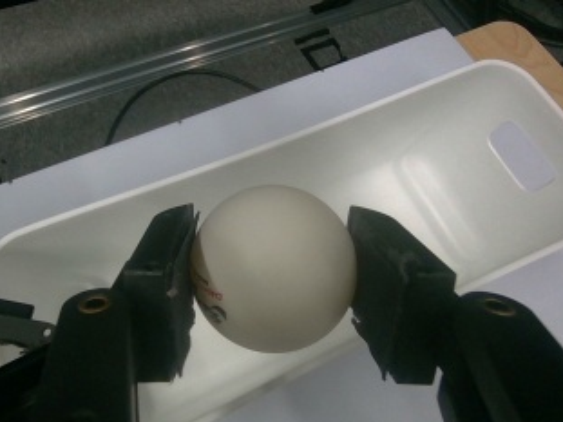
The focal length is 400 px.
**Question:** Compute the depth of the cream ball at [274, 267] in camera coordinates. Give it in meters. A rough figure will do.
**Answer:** About 0.08 m

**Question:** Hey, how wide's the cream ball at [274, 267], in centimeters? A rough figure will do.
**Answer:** About 4 cm

